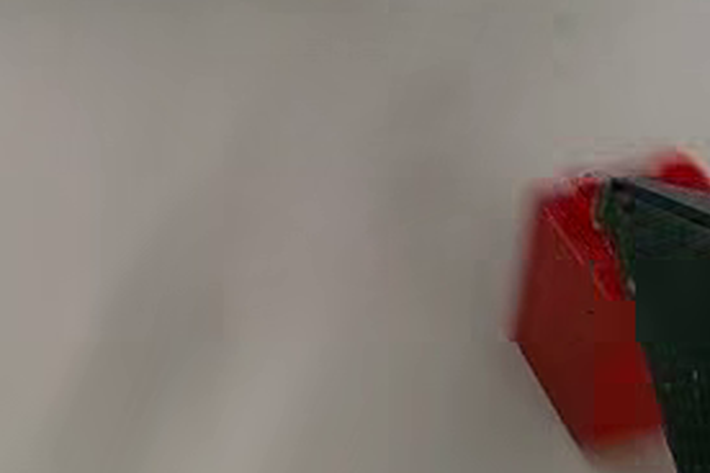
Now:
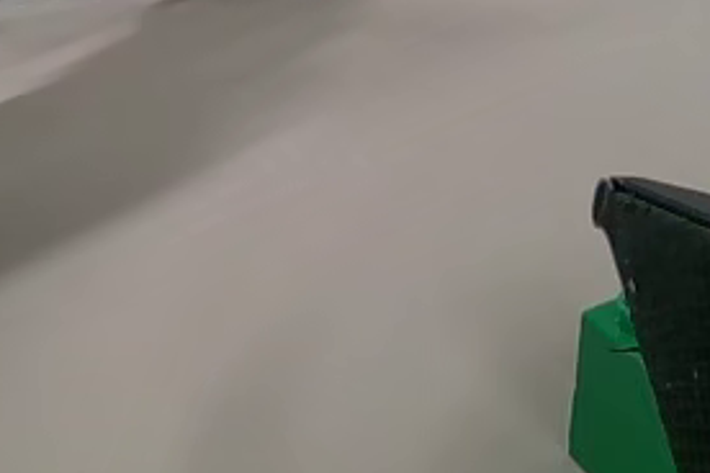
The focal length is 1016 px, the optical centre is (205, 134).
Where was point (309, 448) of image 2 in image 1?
[130, 101]
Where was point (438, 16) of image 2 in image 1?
out of view
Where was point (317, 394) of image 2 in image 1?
[136, 66]
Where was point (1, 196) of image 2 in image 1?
out of view
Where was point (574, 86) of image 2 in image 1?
out of view
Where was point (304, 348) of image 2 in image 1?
[125, 36]
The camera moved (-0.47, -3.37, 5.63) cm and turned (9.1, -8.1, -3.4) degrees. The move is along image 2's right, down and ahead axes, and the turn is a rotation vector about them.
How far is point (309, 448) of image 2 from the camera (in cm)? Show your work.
Match in image 1: (130, 101)
Lens distortion: small
Without the rotation = (130, 101) rotated by (-9.1, 8.1, 3.4) degrees = (271, 263)
Parallax in y = 263 − 448 = -185 px
Pixels from centre = 263 − 134 = 129 px
Depth = (focal length × move down − pixels from centre × move ahead) / parallax = (1016 × (-3.37) − 129 × 5.63) / (-185) = (-3423.92 − 726.27) / (-185) = -4150.19 / (-185) = 22.4 cm
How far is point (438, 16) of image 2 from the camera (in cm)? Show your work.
Match in image 1: out of view, so can't triangulate
Depth ≈ 42.1 cm
